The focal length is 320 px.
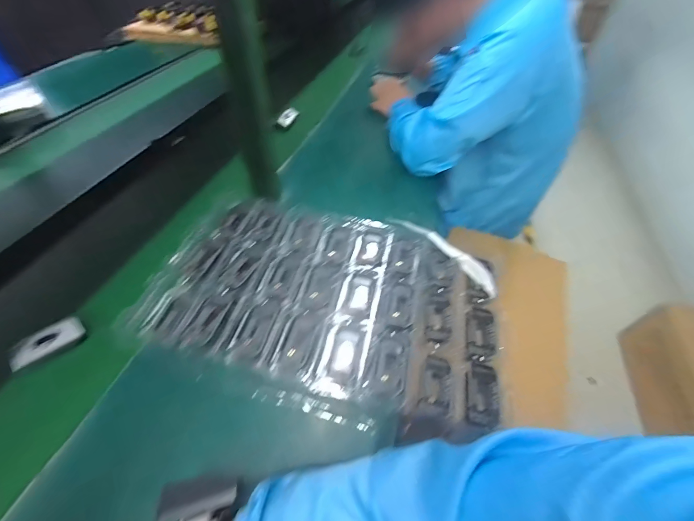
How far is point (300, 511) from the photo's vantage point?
11.13 inches

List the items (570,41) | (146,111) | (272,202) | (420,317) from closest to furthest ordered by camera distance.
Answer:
(420,317) < (272,202) < (570,41) < (146,111)

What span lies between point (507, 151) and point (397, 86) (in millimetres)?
371

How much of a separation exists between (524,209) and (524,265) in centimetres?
16.6

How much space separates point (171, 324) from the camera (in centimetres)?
43.0

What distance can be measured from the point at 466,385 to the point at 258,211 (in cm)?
42.6

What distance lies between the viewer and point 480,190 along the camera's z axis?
85.3cm

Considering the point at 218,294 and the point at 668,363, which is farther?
the point at 668,363

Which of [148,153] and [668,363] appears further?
[668,363]

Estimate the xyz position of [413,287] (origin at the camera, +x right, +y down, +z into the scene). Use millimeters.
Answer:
(102, 42, 489)

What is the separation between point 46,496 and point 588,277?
2341mm

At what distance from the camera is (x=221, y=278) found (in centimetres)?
47.2

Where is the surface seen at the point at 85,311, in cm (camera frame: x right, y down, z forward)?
(-37.7, 7.4, 46.0)

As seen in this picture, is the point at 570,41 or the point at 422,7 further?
the point at 422,7

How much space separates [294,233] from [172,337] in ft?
0.767

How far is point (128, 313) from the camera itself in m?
0.420

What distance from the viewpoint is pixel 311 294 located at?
475 mm

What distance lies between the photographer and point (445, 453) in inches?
11.22

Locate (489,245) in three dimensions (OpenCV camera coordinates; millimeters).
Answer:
(423, -46, 947)

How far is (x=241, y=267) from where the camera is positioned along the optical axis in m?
0.486

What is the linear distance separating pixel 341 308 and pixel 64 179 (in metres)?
0.808

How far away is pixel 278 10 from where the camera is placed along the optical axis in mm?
1517

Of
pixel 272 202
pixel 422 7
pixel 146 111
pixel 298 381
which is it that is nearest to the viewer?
pixel 298 381
